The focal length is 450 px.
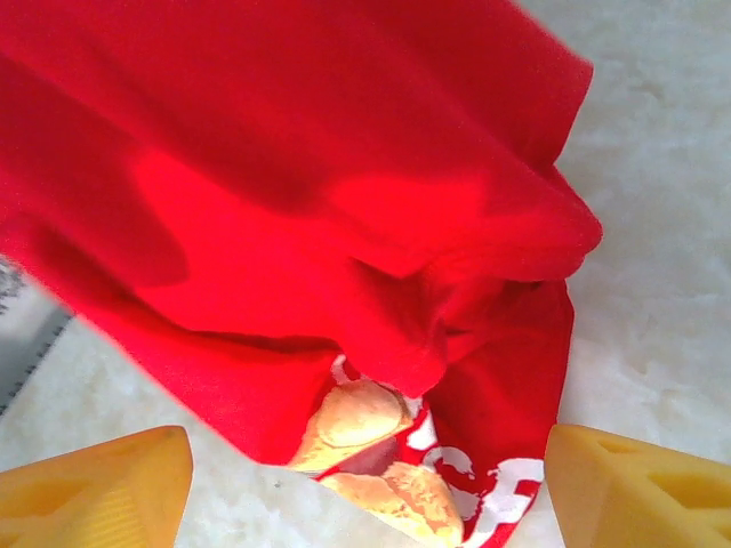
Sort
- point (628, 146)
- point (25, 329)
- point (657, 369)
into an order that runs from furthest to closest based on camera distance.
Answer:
point (25, 329)
point (628, 146)
point (657, 369)

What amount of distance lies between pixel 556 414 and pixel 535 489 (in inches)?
1.82

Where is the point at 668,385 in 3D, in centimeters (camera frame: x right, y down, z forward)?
(17.3, 6.1, 25.3)

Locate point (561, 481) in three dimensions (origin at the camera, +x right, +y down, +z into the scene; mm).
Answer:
(39, 41, 90)

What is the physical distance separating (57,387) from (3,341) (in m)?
0.137

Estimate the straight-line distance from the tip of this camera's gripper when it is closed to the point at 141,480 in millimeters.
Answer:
43

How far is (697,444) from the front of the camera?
0.236 m

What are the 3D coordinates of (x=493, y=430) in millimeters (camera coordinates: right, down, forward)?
(75, 89, 262)

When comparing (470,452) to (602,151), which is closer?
(470,452)

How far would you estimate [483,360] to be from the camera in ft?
0.928

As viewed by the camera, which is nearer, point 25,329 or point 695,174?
point 695,174

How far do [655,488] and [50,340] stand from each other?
2.333ft

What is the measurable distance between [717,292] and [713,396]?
0.206 ft

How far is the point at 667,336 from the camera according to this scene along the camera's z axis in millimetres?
264

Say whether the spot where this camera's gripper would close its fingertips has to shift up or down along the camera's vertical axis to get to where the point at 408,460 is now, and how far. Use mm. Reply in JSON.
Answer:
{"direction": "down", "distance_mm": 62}

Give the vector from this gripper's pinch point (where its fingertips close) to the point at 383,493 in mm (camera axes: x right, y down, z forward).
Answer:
(9, 82, 151)

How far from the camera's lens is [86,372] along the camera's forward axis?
1.605 feet

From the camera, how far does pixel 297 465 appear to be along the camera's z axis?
8.32 inches

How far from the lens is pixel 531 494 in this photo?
9.46 inches

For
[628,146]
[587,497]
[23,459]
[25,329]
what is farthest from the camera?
[25,329]

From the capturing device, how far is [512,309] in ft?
0.945

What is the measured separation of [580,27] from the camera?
40.1cm

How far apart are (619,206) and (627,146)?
0.053 metres

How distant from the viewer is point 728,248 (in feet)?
0.890

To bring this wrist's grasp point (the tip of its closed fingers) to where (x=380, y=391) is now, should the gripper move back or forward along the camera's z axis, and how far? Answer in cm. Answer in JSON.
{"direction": "forward", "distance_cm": 12.6}

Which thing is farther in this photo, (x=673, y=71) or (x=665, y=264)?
(x=673, y=71)

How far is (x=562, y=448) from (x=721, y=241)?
0.875ft
